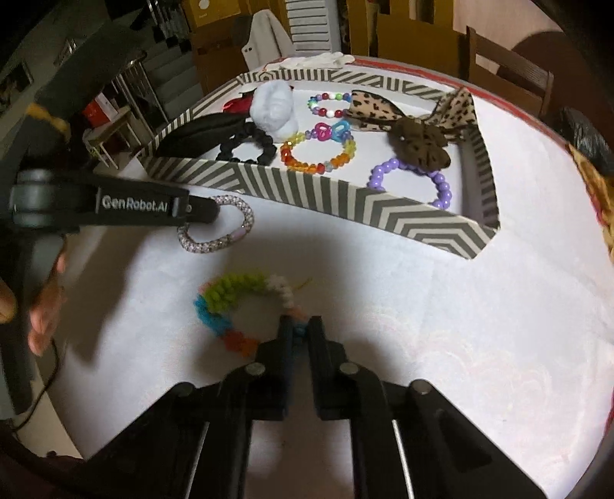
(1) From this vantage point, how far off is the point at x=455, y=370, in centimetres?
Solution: about 10.3 cm
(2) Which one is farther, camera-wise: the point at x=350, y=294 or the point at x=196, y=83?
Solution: the point at x=196, y=83
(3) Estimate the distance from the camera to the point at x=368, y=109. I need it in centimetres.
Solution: about 18.3 cm
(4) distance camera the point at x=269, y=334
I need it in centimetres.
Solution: about 13.0 cm
